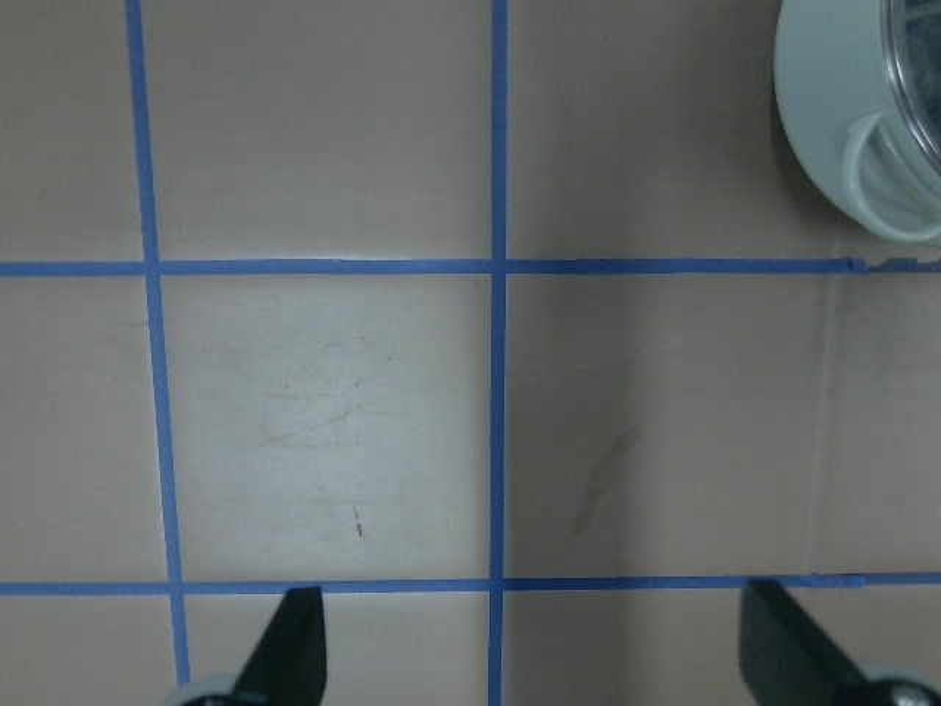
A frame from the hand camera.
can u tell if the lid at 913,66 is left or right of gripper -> Right.
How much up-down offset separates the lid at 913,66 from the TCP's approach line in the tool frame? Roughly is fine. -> Up 184 mm.
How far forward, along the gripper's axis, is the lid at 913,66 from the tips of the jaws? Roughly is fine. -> Approximately 203 mm.
